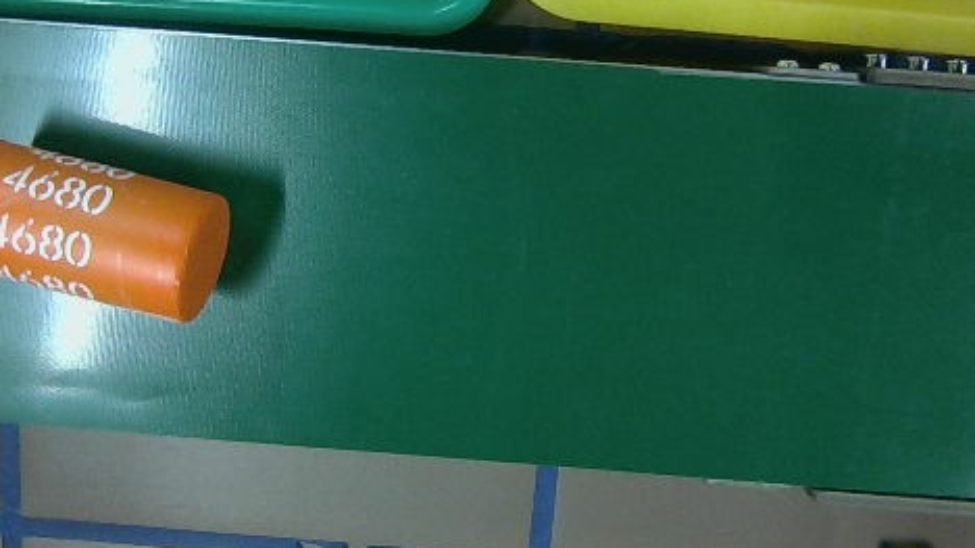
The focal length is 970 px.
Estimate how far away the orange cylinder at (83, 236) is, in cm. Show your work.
Actual size ≈ 4.5 cm
Edges: (69, 293), (101, 165)
Apparent size = √((101 − 69)² + (293 − 165)²) = 132 px
Depth = focal length × actual size ÷ apparent size = 970 × 4.5 ÷ 132 = 33.1 cm
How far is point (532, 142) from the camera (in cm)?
34.5
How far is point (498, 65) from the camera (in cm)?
34.1
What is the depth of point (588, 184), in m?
0.347
